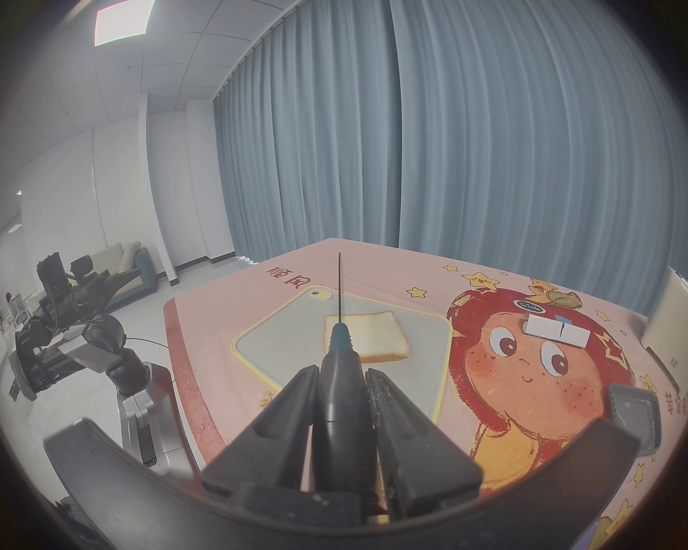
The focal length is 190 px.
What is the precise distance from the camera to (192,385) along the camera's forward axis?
162 millimetres

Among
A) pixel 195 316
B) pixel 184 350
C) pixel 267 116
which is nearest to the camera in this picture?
pixel 184 350

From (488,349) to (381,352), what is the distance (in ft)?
0.472

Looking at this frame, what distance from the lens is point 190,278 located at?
2.453 metres

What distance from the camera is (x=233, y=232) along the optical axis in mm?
2852

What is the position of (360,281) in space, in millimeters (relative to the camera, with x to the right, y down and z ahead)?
(34, 14, 379)

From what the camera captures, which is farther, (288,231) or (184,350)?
(288,231)

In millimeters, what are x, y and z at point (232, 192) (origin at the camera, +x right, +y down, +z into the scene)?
(-1664, -1230, 2381)

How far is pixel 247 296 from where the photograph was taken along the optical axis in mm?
347

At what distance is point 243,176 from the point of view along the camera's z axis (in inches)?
78.61

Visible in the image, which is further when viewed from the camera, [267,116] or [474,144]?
[267,116]

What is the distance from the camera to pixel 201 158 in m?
2.223

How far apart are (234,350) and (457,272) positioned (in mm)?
457

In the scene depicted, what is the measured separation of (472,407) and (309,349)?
0.190 metres

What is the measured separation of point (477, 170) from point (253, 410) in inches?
43.26

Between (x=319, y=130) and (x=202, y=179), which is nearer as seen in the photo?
(x=319, y=130)

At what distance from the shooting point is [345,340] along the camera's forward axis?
3.68 inches

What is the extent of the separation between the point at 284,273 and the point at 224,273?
2.647m

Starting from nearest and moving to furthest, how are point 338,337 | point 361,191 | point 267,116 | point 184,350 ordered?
point 338,337
point 184,350
point 361,191
point 267,116

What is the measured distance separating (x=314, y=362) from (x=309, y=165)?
1.484m

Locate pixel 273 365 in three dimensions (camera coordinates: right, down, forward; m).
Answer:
(-0.082, 0.106, 0.198)

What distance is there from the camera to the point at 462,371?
6.74 inches

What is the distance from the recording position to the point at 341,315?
27.2 centimetres
